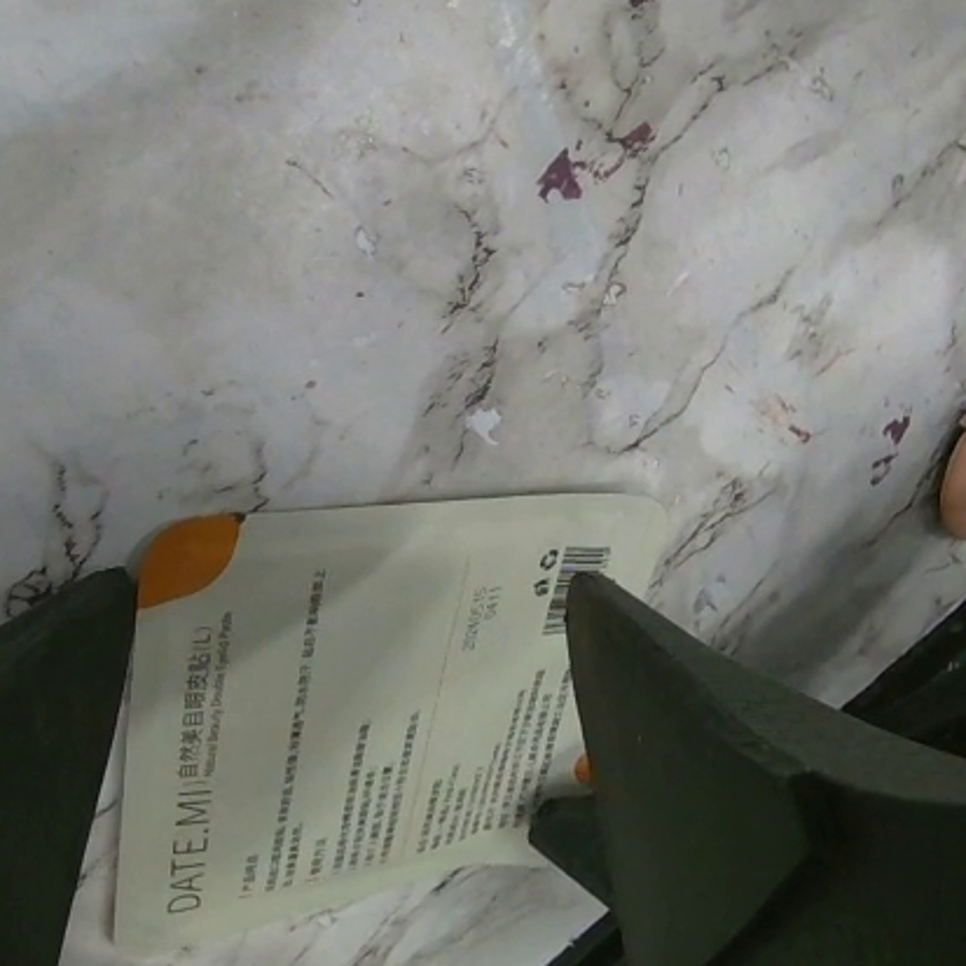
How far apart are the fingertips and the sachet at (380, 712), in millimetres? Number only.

53

